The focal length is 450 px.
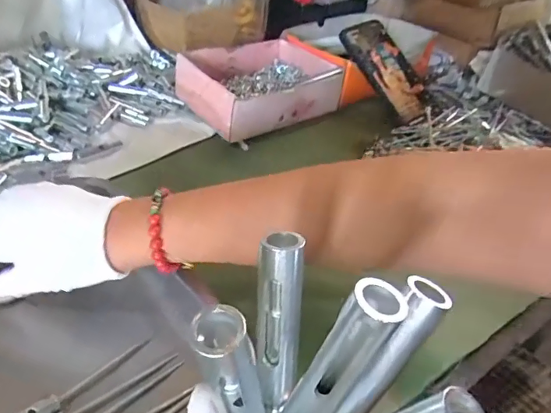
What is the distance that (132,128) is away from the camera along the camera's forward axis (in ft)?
1.738

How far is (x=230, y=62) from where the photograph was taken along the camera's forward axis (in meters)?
0.596

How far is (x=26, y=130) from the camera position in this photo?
473mm

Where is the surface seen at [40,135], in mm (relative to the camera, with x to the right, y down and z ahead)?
(-260, -78, 482)

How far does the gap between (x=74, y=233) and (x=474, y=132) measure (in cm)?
45.4

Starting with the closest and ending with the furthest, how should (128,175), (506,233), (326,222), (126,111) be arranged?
(506,233) < (326,222) < (128,175) < (126,111)

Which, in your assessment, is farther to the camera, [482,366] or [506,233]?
[482,366]

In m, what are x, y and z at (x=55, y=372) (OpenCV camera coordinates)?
(-0.168, 0.127, 0.335)

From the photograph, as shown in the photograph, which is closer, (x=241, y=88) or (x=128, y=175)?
(x=128, y=175)

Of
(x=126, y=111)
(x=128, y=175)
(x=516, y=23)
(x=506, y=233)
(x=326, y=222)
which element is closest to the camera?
(x=506, y=233)

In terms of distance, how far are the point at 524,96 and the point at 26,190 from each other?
630 mm

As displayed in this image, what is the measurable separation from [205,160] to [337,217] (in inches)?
8.85

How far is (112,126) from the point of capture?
516 mm

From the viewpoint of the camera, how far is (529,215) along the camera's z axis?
266mm

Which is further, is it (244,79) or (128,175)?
(244,79)

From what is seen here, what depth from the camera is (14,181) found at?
1.398ft

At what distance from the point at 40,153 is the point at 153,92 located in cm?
17.0

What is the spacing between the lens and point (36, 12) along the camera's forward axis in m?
0.584

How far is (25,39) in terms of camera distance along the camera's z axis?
60.7 cm

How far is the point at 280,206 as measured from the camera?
32.6 centimetres

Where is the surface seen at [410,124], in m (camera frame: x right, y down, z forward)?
(0.163, -0.101, 0.571)

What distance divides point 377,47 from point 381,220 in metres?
0.356

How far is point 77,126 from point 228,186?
0.892 feet
